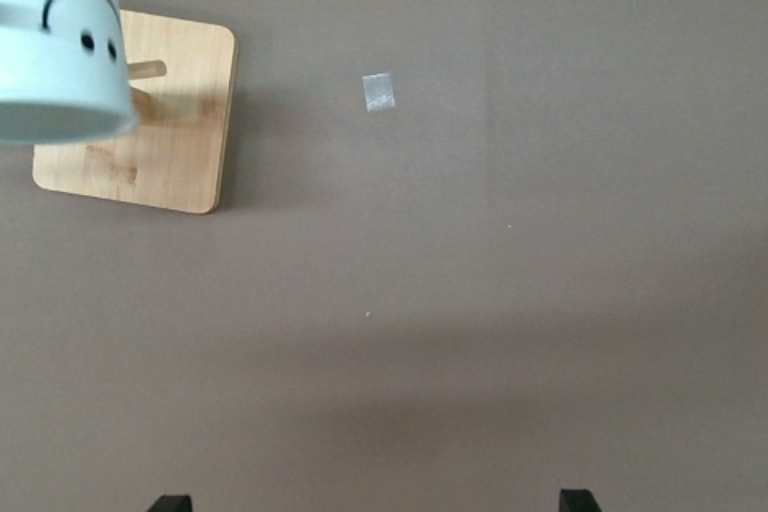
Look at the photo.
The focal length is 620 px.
1. The gripper needs to line up with the small pale scrap; what side-to-side move does that take?
left: 1.1 in
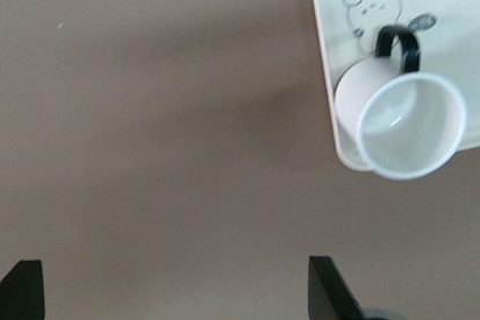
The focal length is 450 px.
2. The gripper needs to line up with the handle; what side-to-side move does that take?
right: 6.9 in
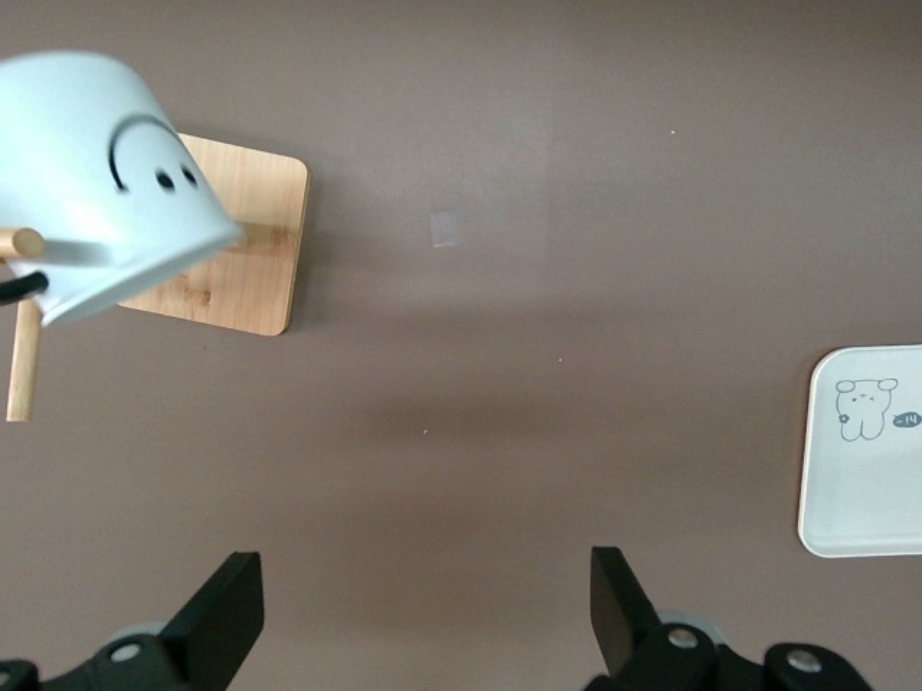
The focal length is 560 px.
3. The gripper needs to line up with the cup; what side-to-side move does that take?
left: 5.3 in
